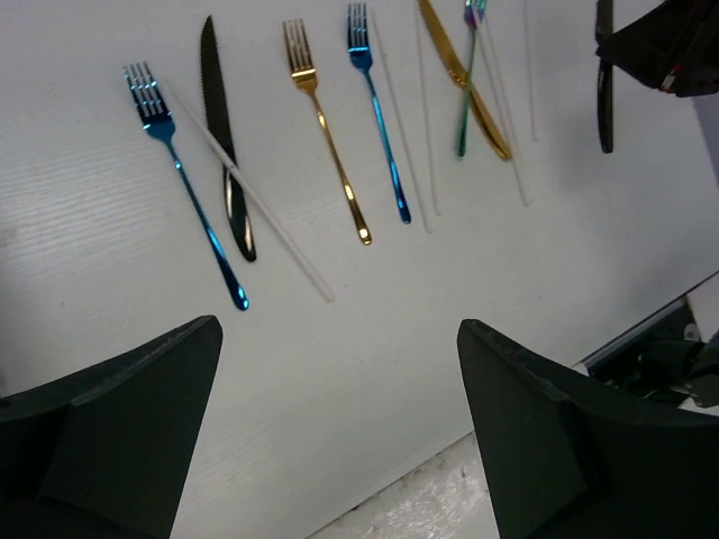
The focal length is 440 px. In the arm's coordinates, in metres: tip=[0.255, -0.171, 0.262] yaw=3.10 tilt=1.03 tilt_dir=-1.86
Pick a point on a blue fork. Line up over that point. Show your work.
Blue fork: pixel (155, 117)
Going straight down, the gripper lands at: (239, 321)
Offset right in the picture ≈ -0.074 m
Offset up in the picture ≈ 0.165 m
Picture right, in the arm's axes = (cos(yaw), sin(yaw)) = (cos(3.10), sin(3.10)) = (-0.999, 0.042)
Picture up, in the arm's axes = (-sin(yaw), cos(yaw)) = (-0.042, -0.999)
Move = offset right · picture right + offset up · picture up = -0.074 · (-0.999, 0.042) + 0.165 · (-0.042, -0.999) = (0.067, -0.168) m
New position = tip + move = (0.255, -0.171) + (0.067, -0.168) = (0.322, -0.339) m
Distance to move = √(0.067² + (-0.168)²) = 0.181 m
Lined up before the move (within 0.02 m)? 0.181 ≥ 0.02, so no
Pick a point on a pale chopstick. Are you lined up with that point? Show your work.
Pale chopstick: pixel (283, 235)
Going straight down, the gripper lands at: (239, 321)
Offset right in the picture ≈ 0.035 m
Offset up in the picture ≈ 0.077 m
Picture right, in the arm's axes = (cos(yaw), sin(yaw)) = (cos(3.10), sin(3.10)) = (-0.999, 0.042)
Picture up, in the arm's axes = (-sin(yaw), cos(yaw)) = (-0.042, -0.999)
Move = offset right · picture right + offset up · picture up = 0.035 · (-0.999, 0.042) + 0.077 · (-0.042, -0.999) = (-0.038, -0.075) m
New position = tip + move = (0.255, -0.171) + (-0.038, -0.075) = (0.217, -0.246) m
Distance to move = √((-0.038)² + (-0.075)²) = 0.084 m
Lined up (within 0.02 m)? 0.084 ≥ 0.02, so no
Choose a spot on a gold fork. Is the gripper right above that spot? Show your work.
Gold fork: pixel (296, 36)
Going straight down, the gripper lands at: (239, 321)
Offset right in the picture ≈ 0.040 m
Offset up in the picture ≈ 0.262 m
Picture right, in the arm's axes = (cos(yaw), sin(yaw)) = (cos(3.10), sin(3.10)) = (-0.999, 0.042)
Picture up, in the arm's axes = (-sin(yaw), cos(yaw)) = (-0.042, -0.999)
Move = offset right · picture right + offset up · picture up = 0.040 · (-0.999, 0.042) + 0.262 · (-0.042, -0.999) = (-0.051, -0.260) m
New position = tip + move = (0.255, -0.171) + (-0.051, -0.260) = (0.204, -0.431) m
Distance to move = √((-0.051)² + (-0.260)²) = 0.265 m
Lined up (within 0.02 m)? 0.265 ≥ 0.02, so no
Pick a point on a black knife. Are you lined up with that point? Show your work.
Black knife: pixel (214, 89)
Going straight down, the gripper lands at: (239, 321)
Offset right in the picture ≈ -0.029 m
Offset up in the picture ≈ 0.198 m
Picture right, in the arm's axes = (cos(yaw), sin(yaw)) = (cos(3.10), sin(3.10)) = (-0.999, 0.042)
Picture up, in the arm's axes = (-sin(yaw), cos(yaw)) = (-0.042, -0.999)
Move = offset right · picture right + offset up · picture up = -0.029 · (-0.999, 0.042) + 0.198 · (-0.042, -0.999) = (0.021, -0.199) m
New position = tip + move = (0.255, -0.171) + (0.021, -0.199) = (0.276, -0.370) m
Distance to move = √(0.021² + (-0.199)²) = 0.200 m
Lined up (within 0.02 m)? 0.200 ≥ 0.02, so no
